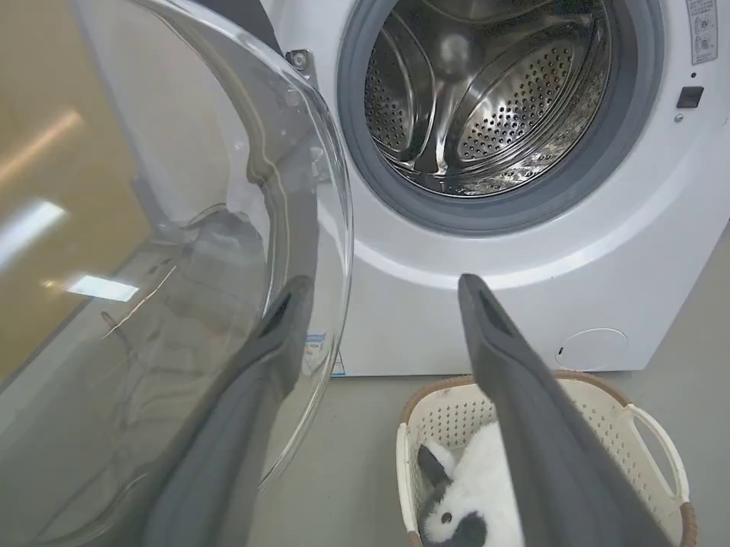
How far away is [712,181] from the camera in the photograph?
38.7 cm

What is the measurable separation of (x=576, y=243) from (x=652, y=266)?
11.0 cm

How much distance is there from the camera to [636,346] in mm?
568

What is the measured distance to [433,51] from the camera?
0.68 meters

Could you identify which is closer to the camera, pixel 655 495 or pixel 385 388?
pixel 655 495

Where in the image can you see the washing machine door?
(137, 227)

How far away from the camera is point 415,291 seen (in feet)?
1.75

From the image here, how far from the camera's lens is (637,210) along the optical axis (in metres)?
0.44

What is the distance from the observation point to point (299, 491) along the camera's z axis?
22.34 inches

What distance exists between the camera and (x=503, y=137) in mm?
761

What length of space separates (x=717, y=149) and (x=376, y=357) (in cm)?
53.3

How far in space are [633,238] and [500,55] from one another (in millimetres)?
448

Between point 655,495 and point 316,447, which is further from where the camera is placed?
point 316,447

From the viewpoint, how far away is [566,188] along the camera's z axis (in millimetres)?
434

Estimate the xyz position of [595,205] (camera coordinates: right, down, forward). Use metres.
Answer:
(0.289, -0.085, 0.444)

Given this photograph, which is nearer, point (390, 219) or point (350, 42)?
point (350, 42)

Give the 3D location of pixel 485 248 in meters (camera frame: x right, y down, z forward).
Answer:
(0.163, -0.033, 0.497)

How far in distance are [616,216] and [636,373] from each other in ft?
1.18
